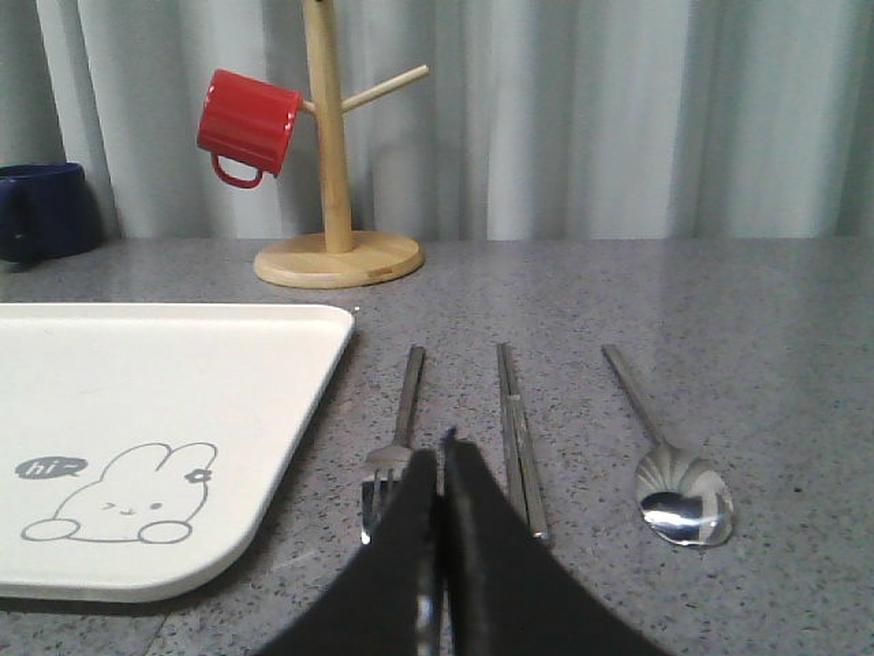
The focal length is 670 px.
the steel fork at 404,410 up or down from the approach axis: down
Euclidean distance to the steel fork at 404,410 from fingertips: 9 inches
